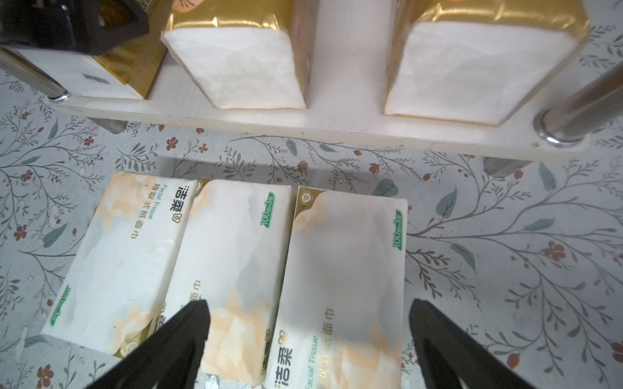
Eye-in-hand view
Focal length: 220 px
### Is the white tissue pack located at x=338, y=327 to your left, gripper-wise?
no

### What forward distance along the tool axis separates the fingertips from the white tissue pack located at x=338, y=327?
~2.8 cm

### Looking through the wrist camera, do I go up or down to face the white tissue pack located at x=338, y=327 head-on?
down

